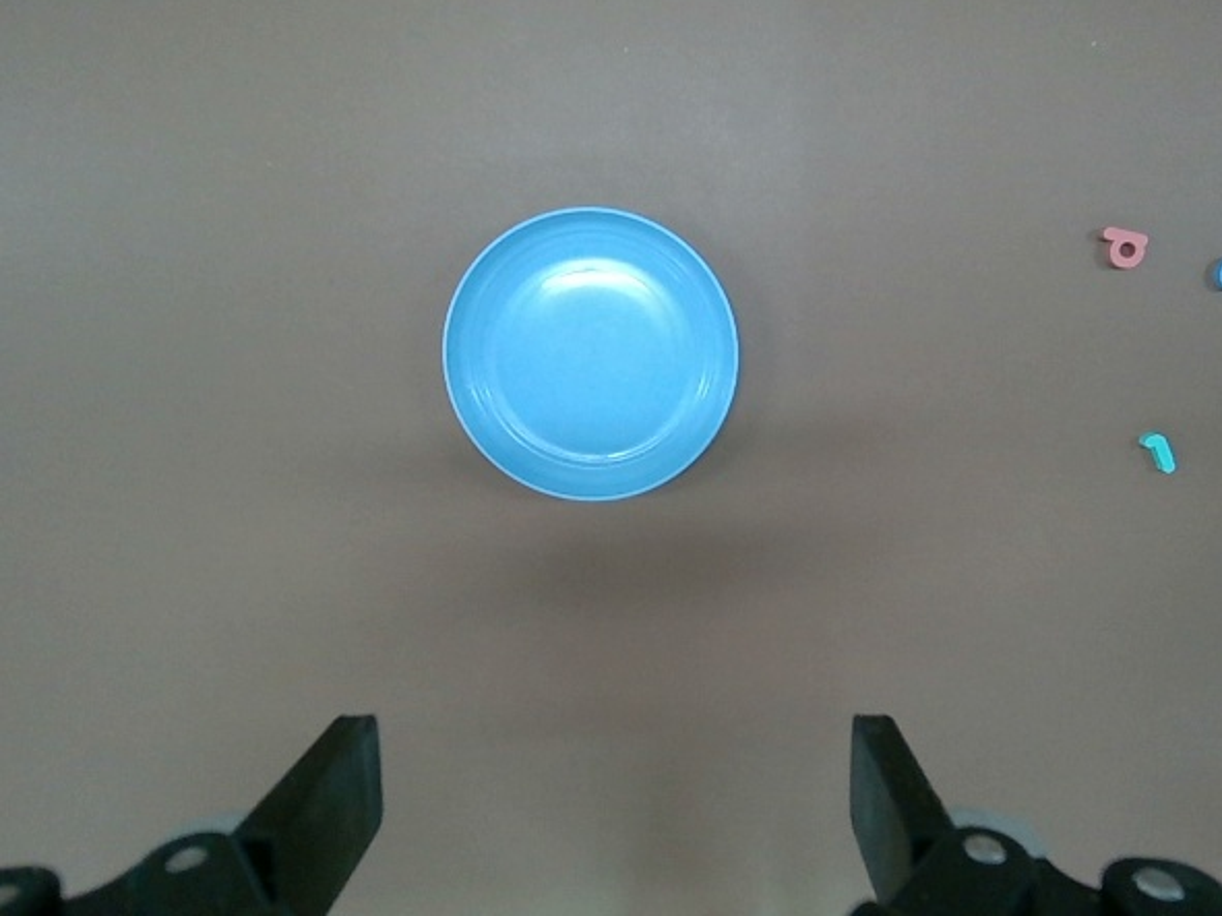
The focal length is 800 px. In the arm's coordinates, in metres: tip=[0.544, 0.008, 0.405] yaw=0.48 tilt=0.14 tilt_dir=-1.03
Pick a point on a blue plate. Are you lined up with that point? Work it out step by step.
Blue plate: pixel (590, 348)
Going straight down, the gripper lands at: (648, 388)
Error right in the picture ≈ -0.039 m
Error up in the picture ≈ 0.028 m
Picture right, in the arm's axes = (cos(yaw), sin(yaw)) = (cos(0.48), sin(0.48)) = (0.887, 0.462)
Picture up, in the arm's axes = (-sin(yaw), cos(yaw)) = (-0.462, 0.887)
Move = error right · picture right + error up · picture up = -0.039 · (0.887, 0.462) + 0.028 · (-0.462, 0.887) = (-0.048, 0.007) m
Goal = tip + move = (0.544, 0.008) + (-0.048, 0.007) = (0.496, 0.015) m
Length of the move = √((-0.048)² + 0.007²) = 0.049 m
Lined up (within 0.02 m)? 0.049 ≥ 0.02, so no
